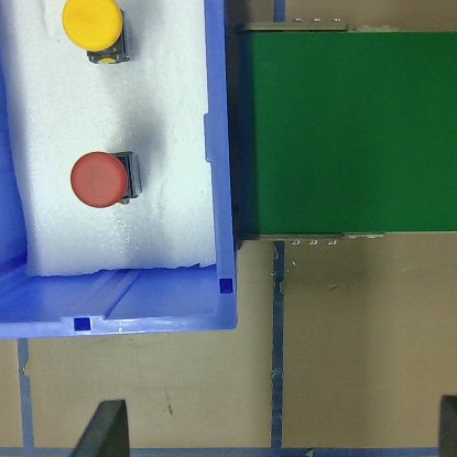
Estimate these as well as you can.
Measured left/right from the fingertips, the red button @ [98, 175] sits 10.9cm left.
To line the gripper up with the yellow button @ [94, 23], it should move 10.8cm left and 16.9cm up.
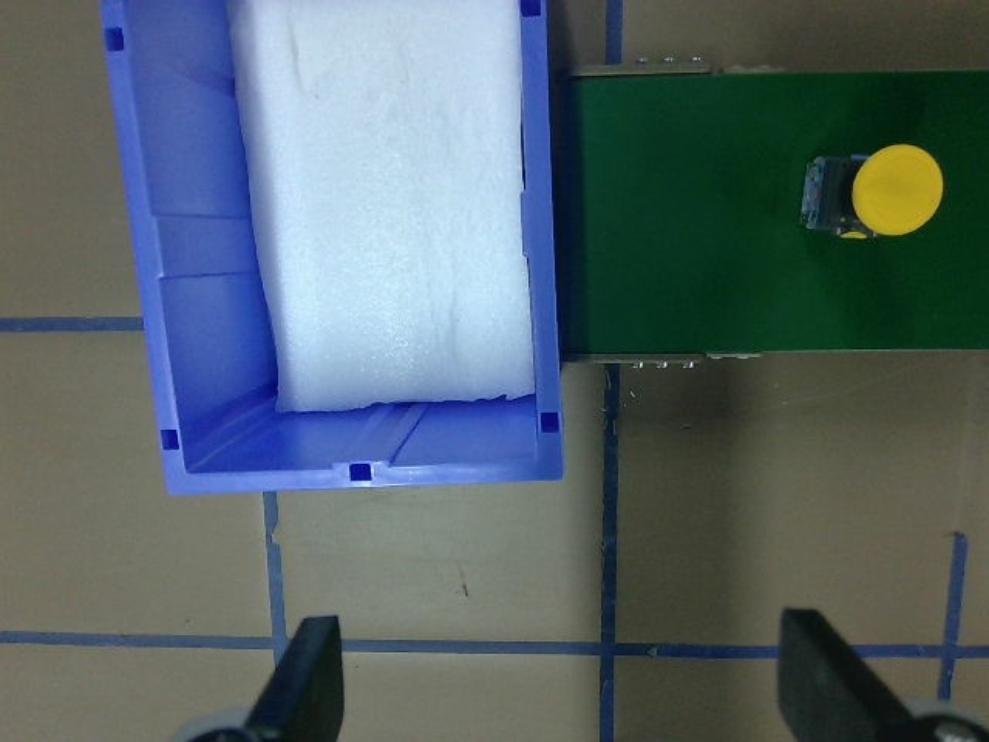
Measured left/right from the fingertips, the yellow button @ [898, 189] sits 16.2cm right.
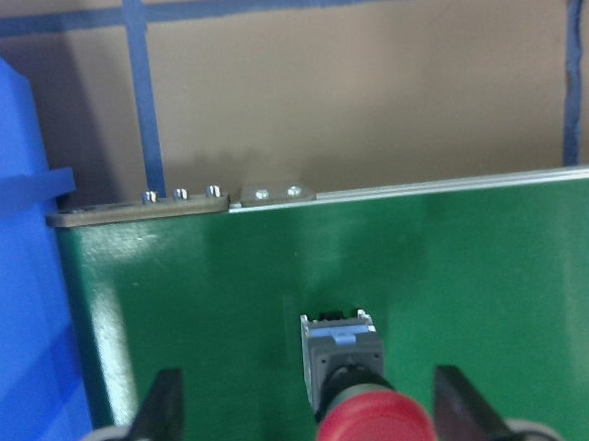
Measured left/right from the fingertips, the red button sits 3.0cm right.
